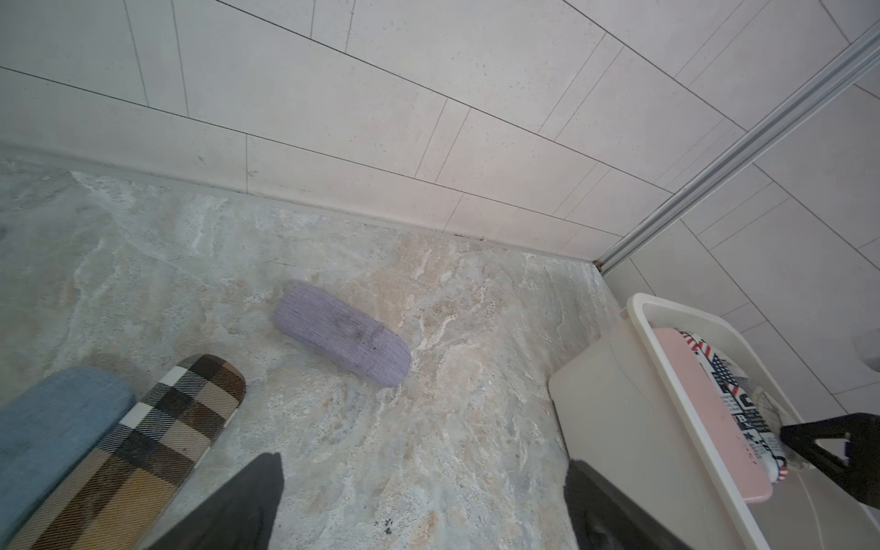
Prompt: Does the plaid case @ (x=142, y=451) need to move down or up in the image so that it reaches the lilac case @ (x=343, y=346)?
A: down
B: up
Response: B

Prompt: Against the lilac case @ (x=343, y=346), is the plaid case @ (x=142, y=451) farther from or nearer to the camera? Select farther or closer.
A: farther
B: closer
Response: B

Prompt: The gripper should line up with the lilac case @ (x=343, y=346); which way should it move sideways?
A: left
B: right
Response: A

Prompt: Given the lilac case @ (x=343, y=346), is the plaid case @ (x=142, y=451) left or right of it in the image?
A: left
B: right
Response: A

